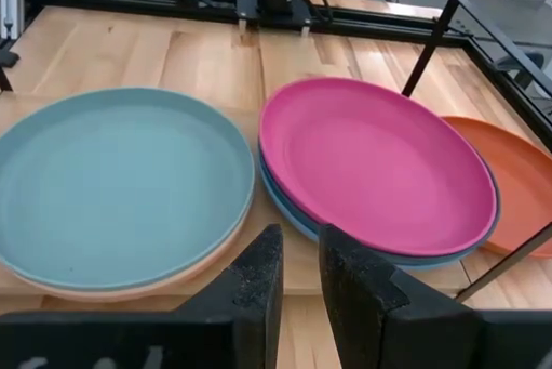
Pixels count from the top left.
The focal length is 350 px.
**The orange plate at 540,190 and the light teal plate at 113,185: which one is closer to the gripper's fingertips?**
light teal plate

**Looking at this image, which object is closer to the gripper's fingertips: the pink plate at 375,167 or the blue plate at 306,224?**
blue plate

